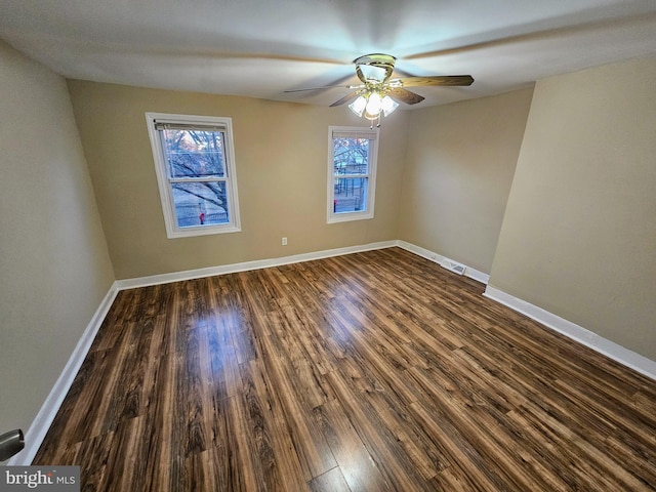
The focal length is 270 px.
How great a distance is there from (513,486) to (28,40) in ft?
12.3

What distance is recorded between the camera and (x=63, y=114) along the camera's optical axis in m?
2.37

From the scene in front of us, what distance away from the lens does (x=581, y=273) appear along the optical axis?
2.39 meters

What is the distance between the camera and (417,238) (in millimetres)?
4477

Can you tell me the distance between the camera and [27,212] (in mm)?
1688

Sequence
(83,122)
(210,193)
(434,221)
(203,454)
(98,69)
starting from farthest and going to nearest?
1. (434,221)
2. (210,193)
3. (83,122)
4. (98,69)
5. (203,454)

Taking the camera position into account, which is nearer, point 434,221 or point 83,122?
point 83,122

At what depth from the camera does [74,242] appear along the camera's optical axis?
2.28 metres

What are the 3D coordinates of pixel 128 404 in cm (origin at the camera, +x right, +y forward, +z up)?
(-132, 176, -105)

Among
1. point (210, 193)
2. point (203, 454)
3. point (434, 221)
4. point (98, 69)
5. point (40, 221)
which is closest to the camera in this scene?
point (203, 454)

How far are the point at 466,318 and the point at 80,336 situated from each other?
351 cm

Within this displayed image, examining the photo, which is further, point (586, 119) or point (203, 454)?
point (586, 119)

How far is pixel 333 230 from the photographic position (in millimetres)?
4305

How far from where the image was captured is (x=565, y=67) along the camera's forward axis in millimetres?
2117

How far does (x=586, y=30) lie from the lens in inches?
57.8

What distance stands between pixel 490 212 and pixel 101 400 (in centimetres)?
412

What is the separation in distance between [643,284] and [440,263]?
6.99 feet

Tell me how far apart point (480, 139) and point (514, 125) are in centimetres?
41

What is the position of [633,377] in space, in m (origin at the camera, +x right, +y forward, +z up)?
(2.37, 2.06, -1.02)

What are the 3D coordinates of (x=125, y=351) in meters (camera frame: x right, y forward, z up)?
(-1.71, 2.24, -0.89)

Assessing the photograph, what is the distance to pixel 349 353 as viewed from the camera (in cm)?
226

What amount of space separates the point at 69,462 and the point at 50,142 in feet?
7.33
